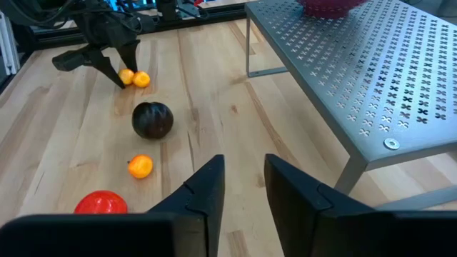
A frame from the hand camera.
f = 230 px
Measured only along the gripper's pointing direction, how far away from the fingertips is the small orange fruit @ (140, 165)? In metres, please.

0.170 m

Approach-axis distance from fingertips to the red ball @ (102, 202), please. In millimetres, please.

107 mm

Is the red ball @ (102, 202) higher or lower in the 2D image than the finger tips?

lower

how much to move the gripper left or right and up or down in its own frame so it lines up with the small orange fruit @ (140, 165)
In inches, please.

4.9 in left and 3.8 in down

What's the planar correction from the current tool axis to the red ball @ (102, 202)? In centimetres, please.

14.5 cm left and 10.6 cm down

